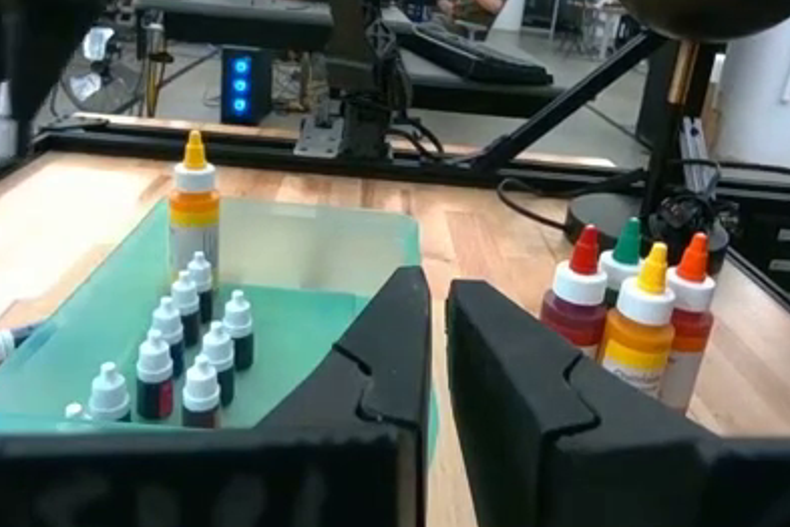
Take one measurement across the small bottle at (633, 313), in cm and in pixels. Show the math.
Physical size ≈ 3.2 cm
Edge pixels: (613, 309), (670, 322)
Size in the image = √((670 - 613)² + (322 - 309)²) = 58 px
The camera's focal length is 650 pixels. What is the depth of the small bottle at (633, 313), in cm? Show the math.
Depth = focal length × physical size / size in the image = 650 × 3.2 / 58 = 35.9 cm
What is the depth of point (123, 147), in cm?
91.8
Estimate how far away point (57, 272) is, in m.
0.570
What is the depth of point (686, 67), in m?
0.737
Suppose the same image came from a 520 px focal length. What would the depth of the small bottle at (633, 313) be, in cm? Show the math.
Depth = focal length × physical size / size in the image = 520 × 3.2 / 58 = 28.7 cm
